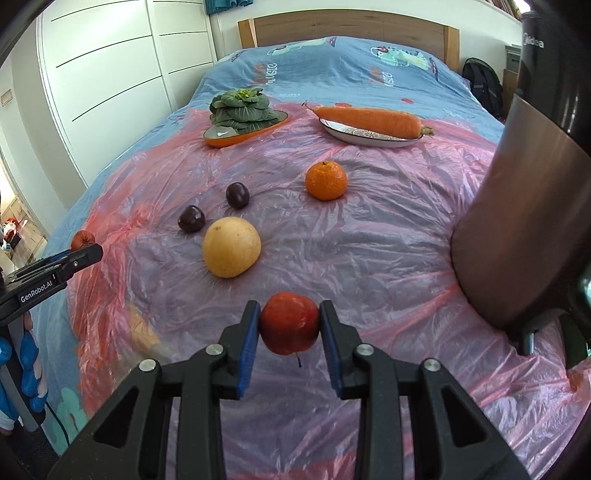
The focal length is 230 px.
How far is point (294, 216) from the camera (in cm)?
21.7
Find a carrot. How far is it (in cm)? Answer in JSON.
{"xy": [369, 120], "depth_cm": 31.4}
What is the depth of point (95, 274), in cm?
18.8
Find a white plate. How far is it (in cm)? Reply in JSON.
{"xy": [351, 138], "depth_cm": 30.3}
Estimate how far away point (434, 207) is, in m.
0.201
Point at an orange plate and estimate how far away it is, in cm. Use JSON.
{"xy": [236, 139], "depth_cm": 34.2}
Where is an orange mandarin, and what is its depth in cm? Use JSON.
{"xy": [326, 181], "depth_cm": 21.9}
